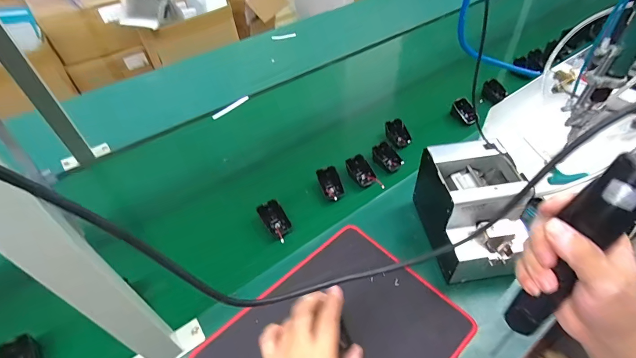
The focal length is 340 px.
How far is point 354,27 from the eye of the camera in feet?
3.561

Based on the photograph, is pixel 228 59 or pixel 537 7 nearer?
pixel 228 59

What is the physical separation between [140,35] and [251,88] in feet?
2.437

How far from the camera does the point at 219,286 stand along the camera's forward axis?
3.579ft

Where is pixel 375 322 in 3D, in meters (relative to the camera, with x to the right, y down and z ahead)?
(0.091, 0.226, 0.527)

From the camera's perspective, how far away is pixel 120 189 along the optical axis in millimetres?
894

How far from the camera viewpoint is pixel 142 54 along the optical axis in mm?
1601

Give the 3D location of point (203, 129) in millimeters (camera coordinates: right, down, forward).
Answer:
(-368, -158, 1113)

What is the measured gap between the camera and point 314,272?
22.46 inches

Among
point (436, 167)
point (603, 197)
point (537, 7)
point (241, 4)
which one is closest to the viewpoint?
point (603, 197)

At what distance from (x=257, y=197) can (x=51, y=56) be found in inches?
39.56

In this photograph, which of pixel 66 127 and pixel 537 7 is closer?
pixel 66 127

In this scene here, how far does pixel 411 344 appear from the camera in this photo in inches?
19.89

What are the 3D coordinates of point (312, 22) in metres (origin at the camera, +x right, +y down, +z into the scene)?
(-0.016, -0.513, 1.125)

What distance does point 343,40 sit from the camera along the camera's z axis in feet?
3.645

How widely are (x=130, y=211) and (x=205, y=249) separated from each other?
0.868ft

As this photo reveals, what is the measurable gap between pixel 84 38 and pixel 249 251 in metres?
1.181

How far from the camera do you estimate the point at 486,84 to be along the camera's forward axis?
86.9cm

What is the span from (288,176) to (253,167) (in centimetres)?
12.5

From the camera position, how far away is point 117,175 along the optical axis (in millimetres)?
899

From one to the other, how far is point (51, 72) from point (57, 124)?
0.868 m

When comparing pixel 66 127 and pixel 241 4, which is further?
pixel 241 4

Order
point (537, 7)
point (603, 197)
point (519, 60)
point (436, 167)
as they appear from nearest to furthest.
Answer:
point (603, 197) < point (436, 167) < point (519, 60) < point (537, 7)
